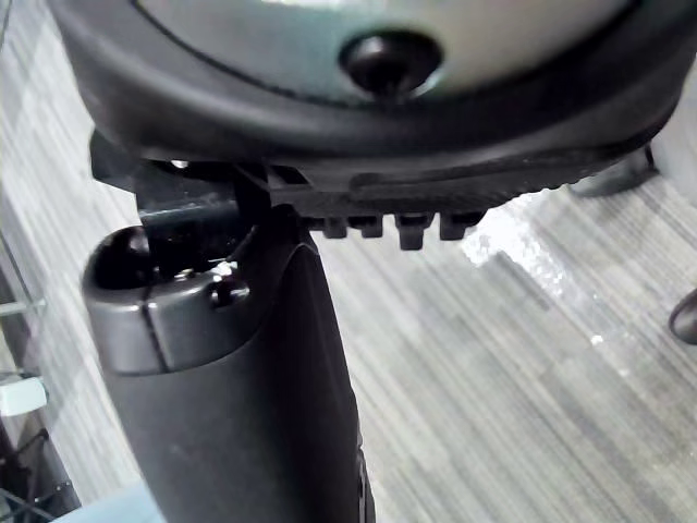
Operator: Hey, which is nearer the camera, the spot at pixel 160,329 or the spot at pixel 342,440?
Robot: the spot at pixel 160,329
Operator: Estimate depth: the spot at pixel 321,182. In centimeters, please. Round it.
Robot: about 6 cm
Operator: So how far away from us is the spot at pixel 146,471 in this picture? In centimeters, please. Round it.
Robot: about 6 cm
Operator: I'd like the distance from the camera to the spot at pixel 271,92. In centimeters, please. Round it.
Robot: about 5 cm
